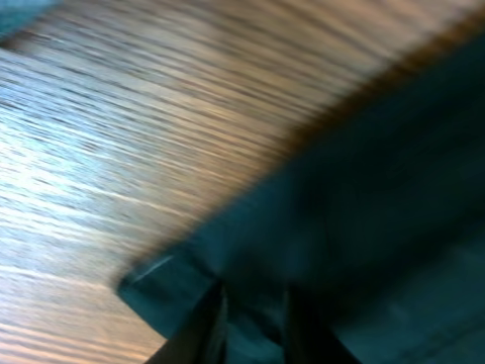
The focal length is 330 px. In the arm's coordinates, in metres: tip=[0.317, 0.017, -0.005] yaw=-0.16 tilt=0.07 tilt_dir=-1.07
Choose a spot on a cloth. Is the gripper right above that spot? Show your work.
Cloth: at (413, 220)
Going straight down, the gripper lands at: (254, 280)
Offset right in the picture ≈ 0.045 m
Offset up in the picture ≈ 0.022 m
Picture right, in the arm's axes = (cos(yaw), sin(yaw)) = (cos(-0.16), sin(-0.16)) = (0.987, -0.159)
Picture up, in the arm's axes = (-sin(yaw), cos(yaw)) = (0.159, 0.987)
Move = offset right × picture right + offset up × picture up = 0.045 × (0.987, -0.159) + 0.022 × (0.159, 0.987) = (0.048, 0.015) m
Goal = tip + move = (0.317, 0.017) + (0.048, 0.015) = (0.365, 0.032) m
Distance to move = √(0.048² + 0.015²) = 0.050 m
Lined up (within 0.02 m)? 0.050 ≥ 0.02, so no
